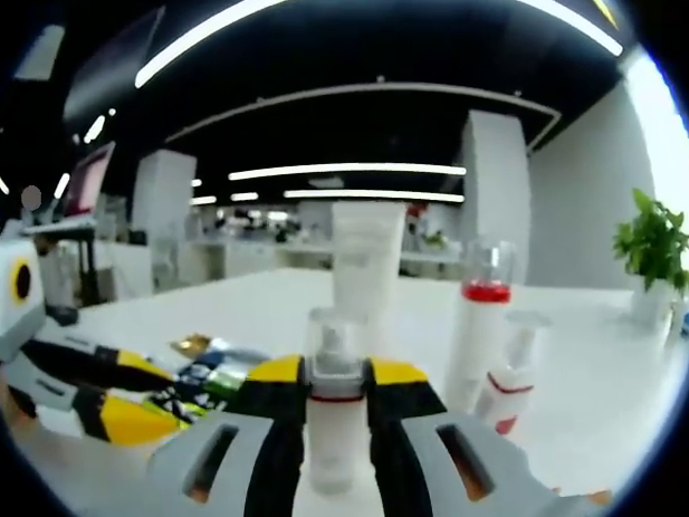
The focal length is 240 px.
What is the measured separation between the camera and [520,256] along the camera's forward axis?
2151 millimetres

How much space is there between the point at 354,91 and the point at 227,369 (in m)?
2.971

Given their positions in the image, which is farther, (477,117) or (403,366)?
(477,117)

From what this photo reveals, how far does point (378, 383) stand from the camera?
0.085 m

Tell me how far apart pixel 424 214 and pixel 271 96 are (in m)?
3.631

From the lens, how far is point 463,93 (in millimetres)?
1907

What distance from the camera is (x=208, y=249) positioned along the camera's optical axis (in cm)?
293.2

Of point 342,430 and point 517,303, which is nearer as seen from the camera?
point 342,430

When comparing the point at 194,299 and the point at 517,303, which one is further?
the point at 517,303

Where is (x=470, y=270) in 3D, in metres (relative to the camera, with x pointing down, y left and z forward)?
(0.010, -0.102, 0.173)

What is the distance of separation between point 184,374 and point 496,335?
305 mm

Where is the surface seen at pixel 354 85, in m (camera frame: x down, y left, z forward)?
(-1.938, -0.127, 2.150)

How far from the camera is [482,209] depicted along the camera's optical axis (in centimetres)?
225.9

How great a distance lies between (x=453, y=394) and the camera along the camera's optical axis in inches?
6.45

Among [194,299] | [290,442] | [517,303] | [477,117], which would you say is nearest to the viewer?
[290,442]

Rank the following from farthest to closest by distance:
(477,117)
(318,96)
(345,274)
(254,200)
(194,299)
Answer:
(254,200) > (318,96) > (477,117) > (194,299) > (345,274)

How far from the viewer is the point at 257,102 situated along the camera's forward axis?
2.462 m

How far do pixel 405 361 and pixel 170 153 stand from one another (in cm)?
483.4

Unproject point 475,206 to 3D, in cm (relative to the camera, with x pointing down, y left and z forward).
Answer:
(-59.2, -149.2, 237.3)

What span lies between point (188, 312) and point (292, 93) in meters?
2.918

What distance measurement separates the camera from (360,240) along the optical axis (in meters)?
0.177

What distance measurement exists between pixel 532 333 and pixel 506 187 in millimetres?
2826

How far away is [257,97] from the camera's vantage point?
244.8 centimetres
